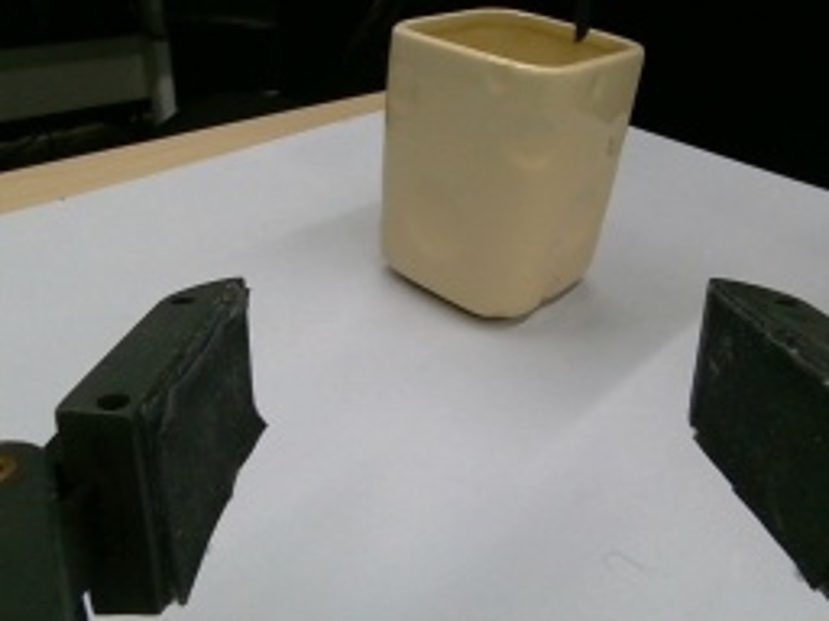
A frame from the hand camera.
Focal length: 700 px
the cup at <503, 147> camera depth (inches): 10.0
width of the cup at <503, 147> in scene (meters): 0.096
